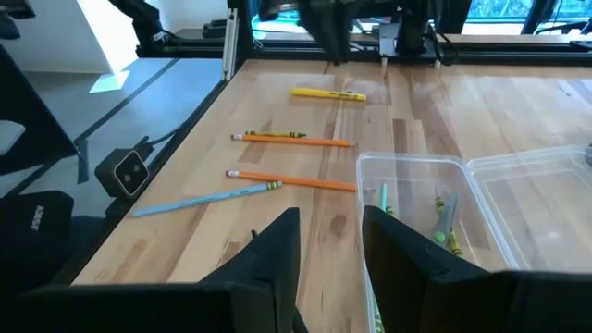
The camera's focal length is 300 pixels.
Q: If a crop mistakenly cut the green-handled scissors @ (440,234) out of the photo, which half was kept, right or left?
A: left
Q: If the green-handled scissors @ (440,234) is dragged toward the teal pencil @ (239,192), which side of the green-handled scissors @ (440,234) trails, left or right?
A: right
